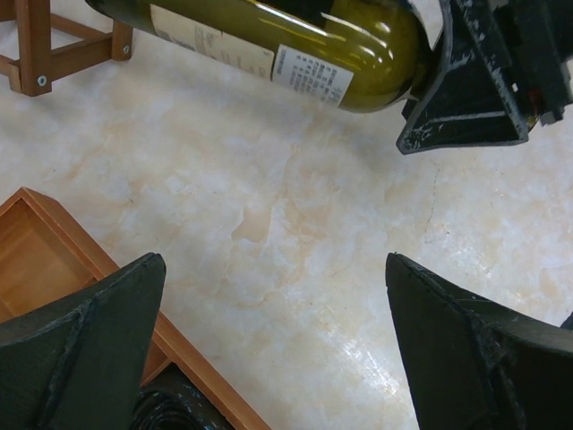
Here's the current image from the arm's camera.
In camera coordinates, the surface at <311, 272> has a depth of thirty-three centimetres.
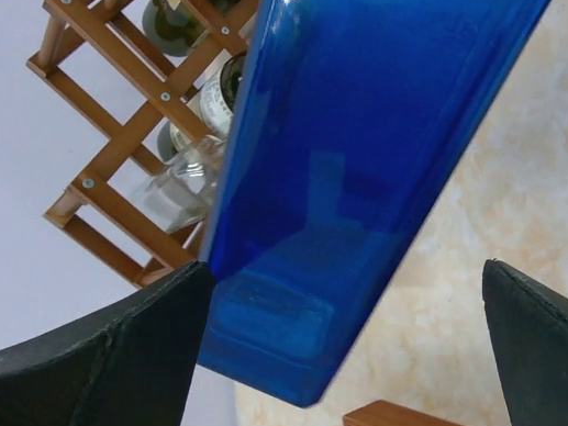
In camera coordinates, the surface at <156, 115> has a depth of forty-four centimetres.
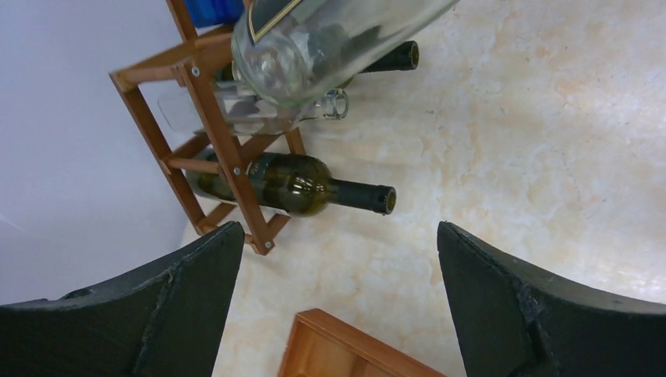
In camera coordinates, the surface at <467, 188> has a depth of thirty-eight centimetres.
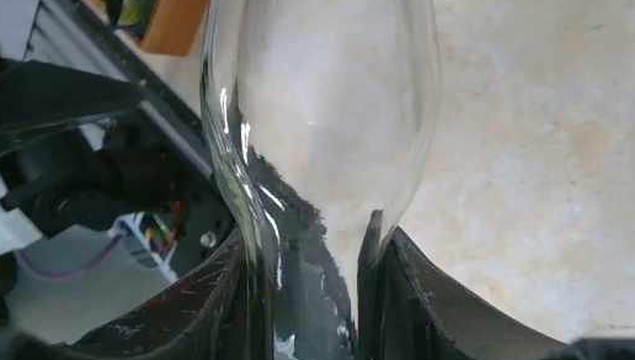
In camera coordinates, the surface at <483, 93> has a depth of thirty-three centimetres.
